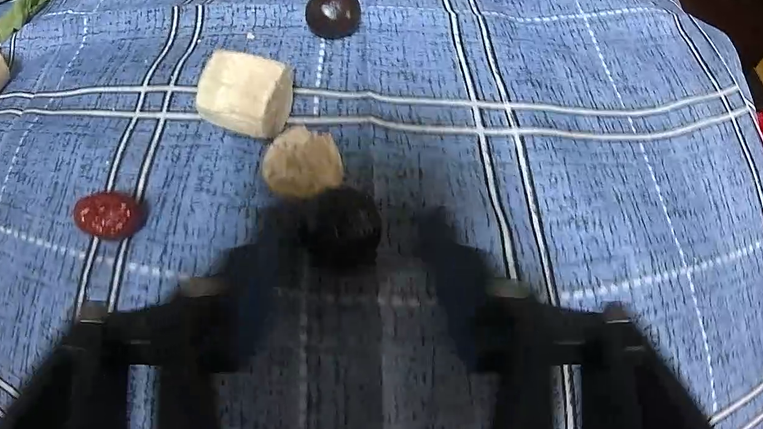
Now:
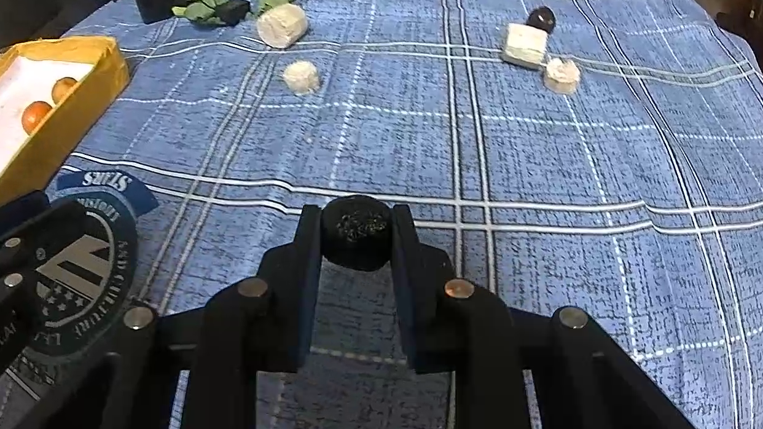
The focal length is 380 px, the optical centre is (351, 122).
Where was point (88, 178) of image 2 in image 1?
out of view
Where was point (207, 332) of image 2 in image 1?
on the gripper
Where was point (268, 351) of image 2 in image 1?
on the gripper
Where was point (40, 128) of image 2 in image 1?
out of view
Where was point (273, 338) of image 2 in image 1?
on the gripper
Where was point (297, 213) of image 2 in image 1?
out of view
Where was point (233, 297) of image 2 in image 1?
on the gripper
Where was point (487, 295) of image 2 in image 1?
on the gripper
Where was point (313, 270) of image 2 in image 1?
on the gripper
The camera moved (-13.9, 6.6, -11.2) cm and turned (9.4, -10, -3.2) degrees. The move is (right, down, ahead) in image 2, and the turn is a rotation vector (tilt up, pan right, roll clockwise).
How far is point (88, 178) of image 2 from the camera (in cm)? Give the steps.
Same point in image 1: out of view, so can't triangulate
Depth by eye ≈ 20.7 cm
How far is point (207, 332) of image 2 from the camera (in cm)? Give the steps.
Same point in image 1: it moves with the camera, so can't triangulate
Depth by eye ≈ 6.0 cm
